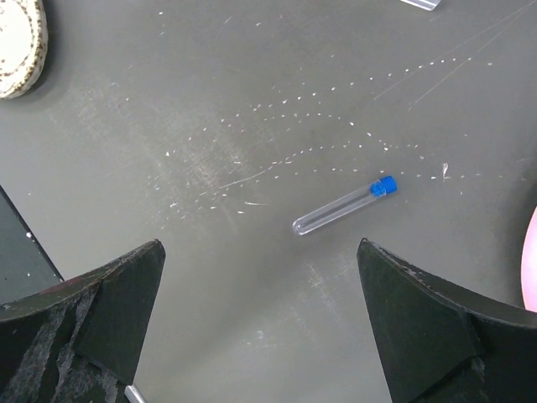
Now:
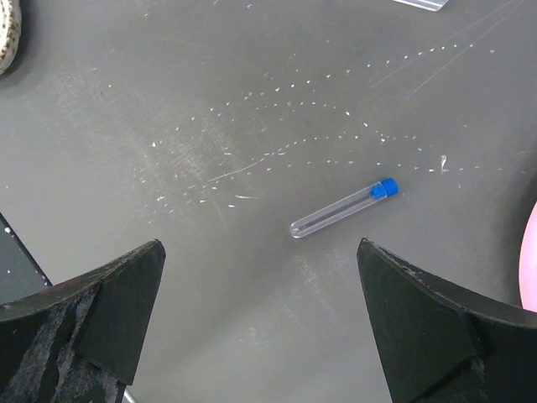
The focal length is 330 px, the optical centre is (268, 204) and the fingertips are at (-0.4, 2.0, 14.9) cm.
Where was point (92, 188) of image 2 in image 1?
[109, 195]
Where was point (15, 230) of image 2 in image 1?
[36, 235]
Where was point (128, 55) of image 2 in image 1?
[145, 71]
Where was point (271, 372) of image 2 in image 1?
[279, 375]
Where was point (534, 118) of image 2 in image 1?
[532, 128]
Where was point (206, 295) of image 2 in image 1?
[216, 299]
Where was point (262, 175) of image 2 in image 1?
[270, 182]
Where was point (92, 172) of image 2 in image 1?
[109, 180]
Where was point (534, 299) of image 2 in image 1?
[534, 300]
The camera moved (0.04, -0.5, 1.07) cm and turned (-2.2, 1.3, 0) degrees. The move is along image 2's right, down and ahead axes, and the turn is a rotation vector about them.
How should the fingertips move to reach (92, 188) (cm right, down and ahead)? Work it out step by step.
In image 1: (109, 195)
Lens distortion: small
Without the rotation = (109, 195) rotated by (2.2, -1.3, 0) degrees = (99, 182)
Parallax in x = 99 - 92 = 7 px, too small to triangulate
Depth ~ 25.5 cm
Right of the camera = (x - centre x) * depth / focal length = (92 - 268) * 25.5 / 330 = -13.6 cm
Down from the camera = (y - centre y) * depth / focal length = (188 - 204) * 25.5 / 330 = -1.2 cm
From the fingertips = (right, down, depth) - fingertips = (-13.6, -1.2, 25.5) - (-0.4, 2.0, 14.9) = (-13.2, -3.2, 10.6) cm
If I closed now, would that point be between the fingertips? no
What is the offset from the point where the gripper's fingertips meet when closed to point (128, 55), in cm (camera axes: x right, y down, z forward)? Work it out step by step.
In image 1: (145, 71)
Lens distortion: small
Without the rotation = (145, 71) rotated by (2.2, -1.3, 0) degrees = (134, 55)
Parallax in x = 134 - 128 = 6 px, too small to triangulate
Depth ~ 24.5 cm
Right of the camera ~ -10.5 cm
Down from the camera ~ -11.2 cm
From the fingertips = (right, down, depth) - fingertips = (-10.5, -11.2, 24.5) - (-0.4, 2.0, 14.9) = (-10.1, -13.2, 9.6) cm
If I closed now, would that point be between the fingertips? no
